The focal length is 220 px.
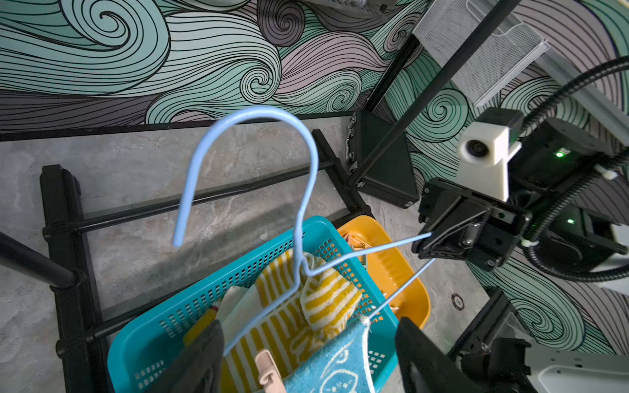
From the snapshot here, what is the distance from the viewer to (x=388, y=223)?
0.638 m

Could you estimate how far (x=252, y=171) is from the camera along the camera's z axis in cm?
55.0

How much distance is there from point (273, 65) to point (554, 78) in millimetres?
641

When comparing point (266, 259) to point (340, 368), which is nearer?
point (340, 368)

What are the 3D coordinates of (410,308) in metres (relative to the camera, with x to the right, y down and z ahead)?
(0.231, 0.231, 0.505)

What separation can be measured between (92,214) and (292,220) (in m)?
0.368

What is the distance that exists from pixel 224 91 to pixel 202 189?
25.3 cm

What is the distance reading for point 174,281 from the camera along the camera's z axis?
385mm

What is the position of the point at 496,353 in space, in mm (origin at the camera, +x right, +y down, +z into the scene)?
(358, 274, 422)

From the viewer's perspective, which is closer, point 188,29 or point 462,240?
point 462,240

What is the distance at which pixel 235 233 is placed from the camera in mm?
463

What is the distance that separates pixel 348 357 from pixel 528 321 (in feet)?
2.464

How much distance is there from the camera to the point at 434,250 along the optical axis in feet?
0.748

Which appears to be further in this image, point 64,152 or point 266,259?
point 64,152

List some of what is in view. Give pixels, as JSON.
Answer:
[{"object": "blue wire hanger", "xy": [261, 111]}]

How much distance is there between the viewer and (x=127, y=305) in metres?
0.347

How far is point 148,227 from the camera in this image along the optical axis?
16.08 inches

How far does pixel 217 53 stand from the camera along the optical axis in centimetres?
48.8
